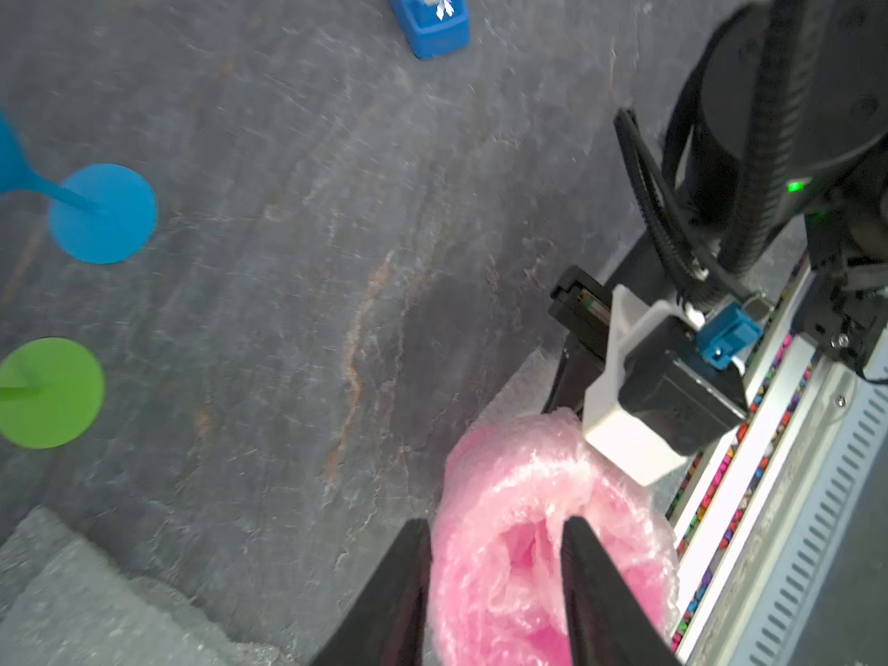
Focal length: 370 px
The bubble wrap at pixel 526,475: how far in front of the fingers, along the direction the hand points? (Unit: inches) approx. 1.2 in
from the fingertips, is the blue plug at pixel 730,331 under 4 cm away no
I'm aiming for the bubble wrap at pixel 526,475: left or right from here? right
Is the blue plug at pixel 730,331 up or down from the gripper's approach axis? up
